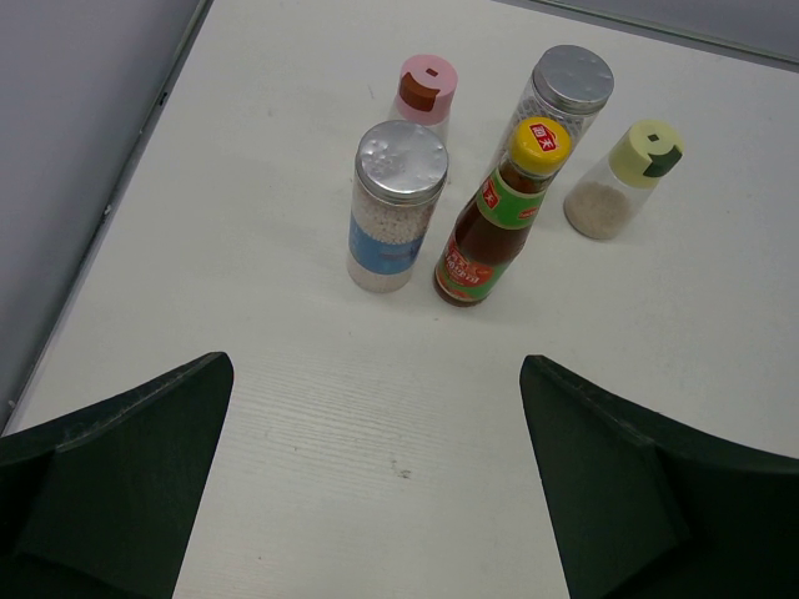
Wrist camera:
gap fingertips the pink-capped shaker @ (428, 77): 0.303 m.
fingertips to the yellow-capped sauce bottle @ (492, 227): 0.190 m.
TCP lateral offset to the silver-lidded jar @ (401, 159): 0.009 m right.
